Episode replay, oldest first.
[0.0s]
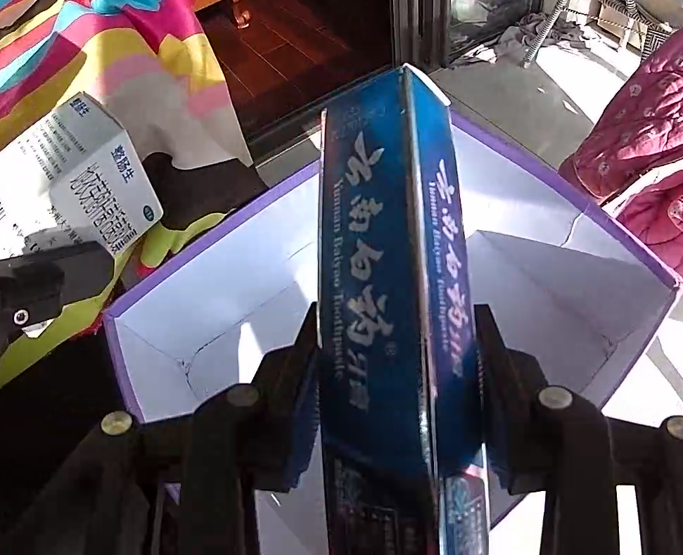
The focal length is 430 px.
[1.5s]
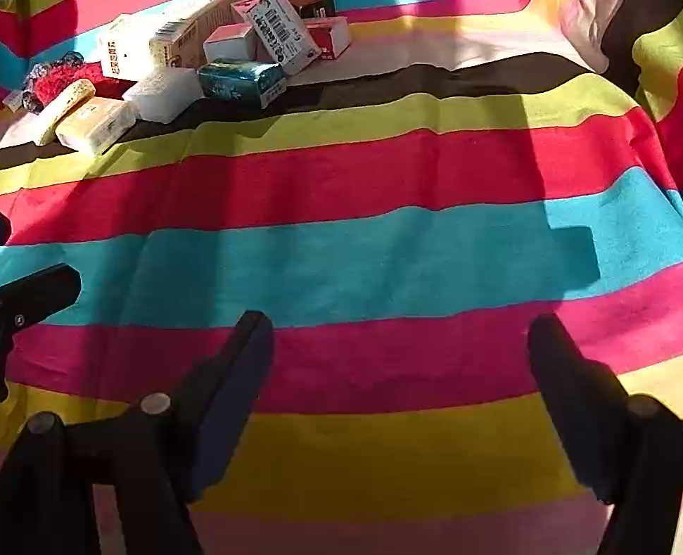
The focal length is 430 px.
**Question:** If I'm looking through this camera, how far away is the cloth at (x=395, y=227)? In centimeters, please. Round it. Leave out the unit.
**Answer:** 21

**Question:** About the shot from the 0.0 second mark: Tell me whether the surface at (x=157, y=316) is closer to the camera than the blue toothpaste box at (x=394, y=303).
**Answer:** No.

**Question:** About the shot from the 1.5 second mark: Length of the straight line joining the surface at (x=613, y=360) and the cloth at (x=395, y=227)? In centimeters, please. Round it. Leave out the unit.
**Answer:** 12

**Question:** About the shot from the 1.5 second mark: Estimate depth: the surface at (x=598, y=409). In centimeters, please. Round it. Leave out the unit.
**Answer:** 7

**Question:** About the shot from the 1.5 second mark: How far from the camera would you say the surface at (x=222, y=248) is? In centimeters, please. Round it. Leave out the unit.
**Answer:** 22

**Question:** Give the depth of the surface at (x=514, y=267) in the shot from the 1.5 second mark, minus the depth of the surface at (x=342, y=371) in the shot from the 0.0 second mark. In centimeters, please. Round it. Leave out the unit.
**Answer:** 9

